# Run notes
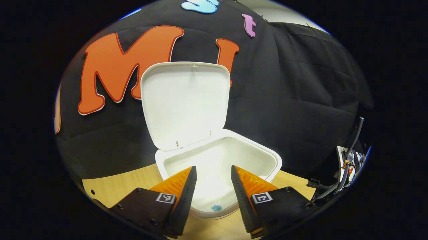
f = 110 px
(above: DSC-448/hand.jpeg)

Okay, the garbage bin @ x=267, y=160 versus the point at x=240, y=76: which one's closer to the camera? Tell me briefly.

The garbage bin @ x=267, y=160 is closer to the camera.

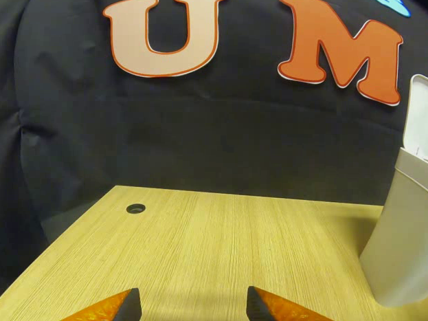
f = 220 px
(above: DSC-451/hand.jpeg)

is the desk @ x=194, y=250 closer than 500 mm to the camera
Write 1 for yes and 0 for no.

1

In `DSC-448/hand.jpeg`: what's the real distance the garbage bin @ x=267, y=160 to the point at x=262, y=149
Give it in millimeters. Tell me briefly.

That's roughly 29 mm.

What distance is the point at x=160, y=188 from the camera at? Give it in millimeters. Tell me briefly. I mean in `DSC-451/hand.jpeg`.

588 mm or so.

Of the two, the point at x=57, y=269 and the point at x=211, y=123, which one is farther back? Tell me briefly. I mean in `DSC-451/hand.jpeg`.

The point at x=211, y=123 is farther.

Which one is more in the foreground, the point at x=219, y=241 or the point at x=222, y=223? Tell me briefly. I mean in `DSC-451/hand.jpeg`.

The point at x=219, y=241 sits closer.

